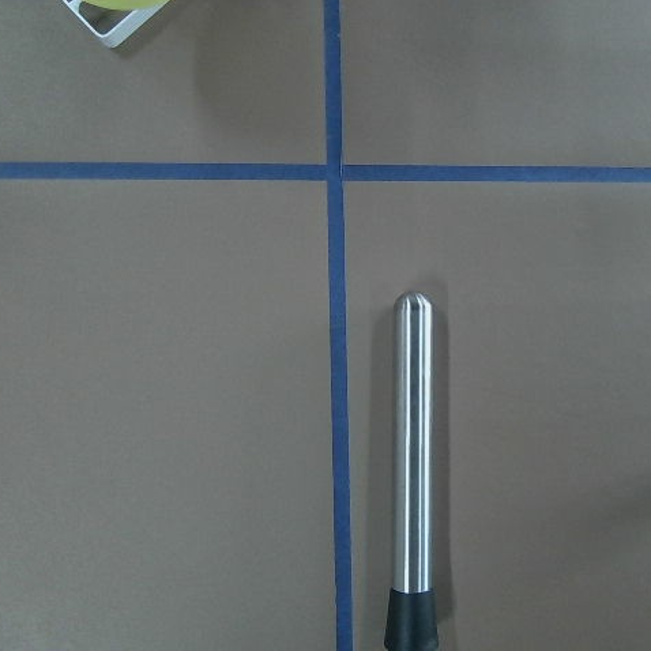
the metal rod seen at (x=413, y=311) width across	2.0 cm
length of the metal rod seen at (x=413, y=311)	17.3 cm
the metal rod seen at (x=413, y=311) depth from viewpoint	37.1 cm
